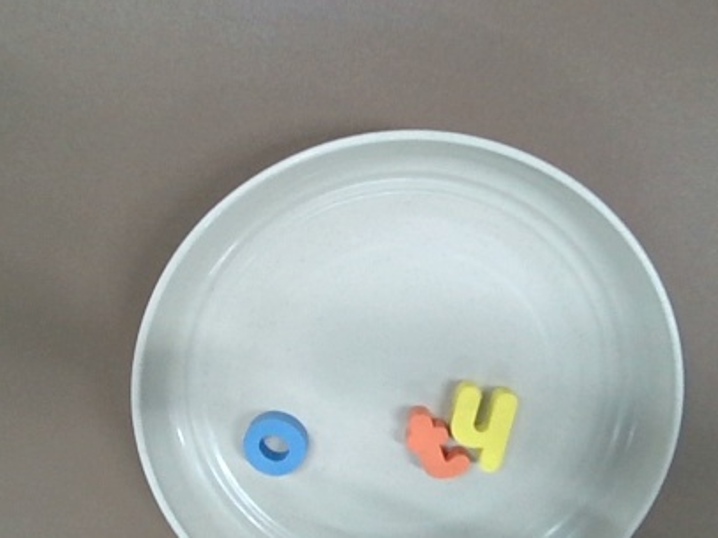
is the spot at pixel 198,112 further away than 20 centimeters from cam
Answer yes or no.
yes
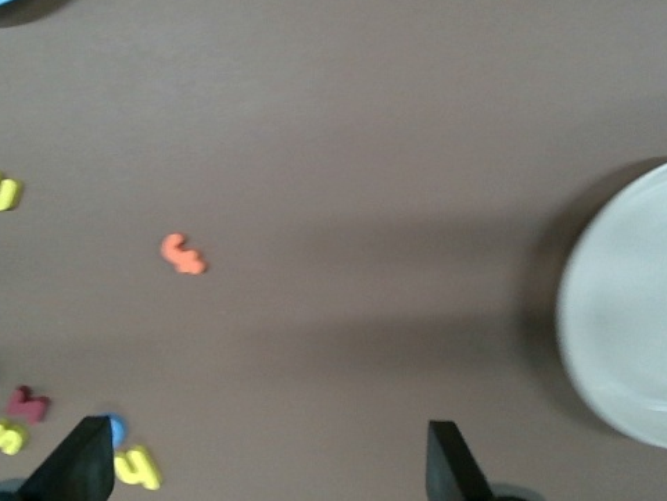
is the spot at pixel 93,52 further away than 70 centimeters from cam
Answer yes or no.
no
